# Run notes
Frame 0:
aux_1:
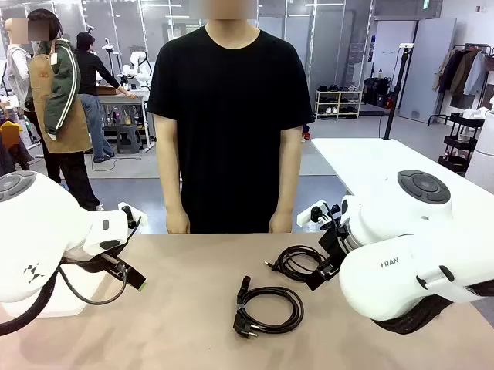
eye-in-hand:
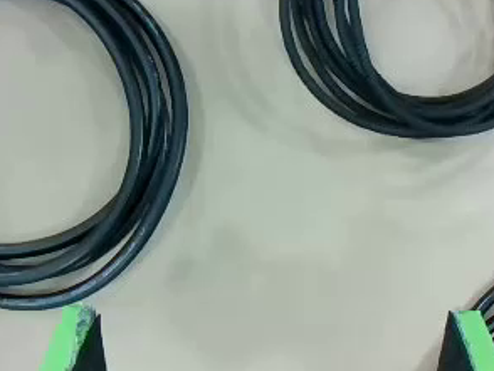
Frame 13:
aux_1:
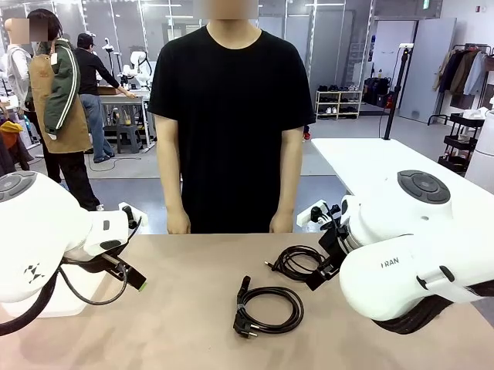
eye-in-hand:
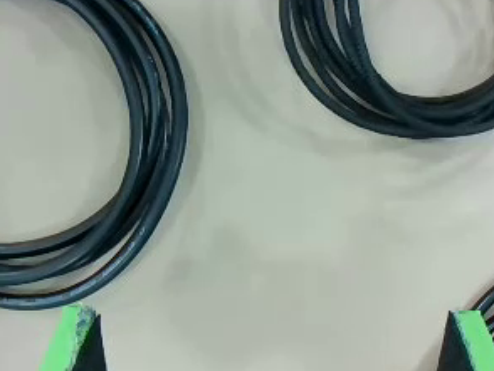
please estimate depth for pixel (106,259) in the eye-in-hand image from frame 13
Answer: 24.2 centimeters
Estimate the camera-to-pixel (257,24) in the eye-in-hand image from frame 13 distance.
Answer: 26.2 centimeters
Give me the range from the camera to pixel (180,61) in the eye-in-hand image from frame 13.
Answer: 25.5 centimeters
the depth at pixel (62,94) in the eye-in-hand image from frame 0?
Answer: 24.6 centimeters
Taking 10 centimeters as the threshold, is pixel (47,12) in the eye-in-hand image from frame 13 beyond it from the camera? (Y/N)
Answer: Y
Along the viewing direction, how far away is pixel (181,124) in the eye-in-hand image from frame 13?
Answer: 23.9 centimeters
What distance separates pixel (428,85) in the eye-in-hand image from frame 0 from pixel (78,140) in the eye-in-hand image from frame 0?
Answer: 16.2 centimeters
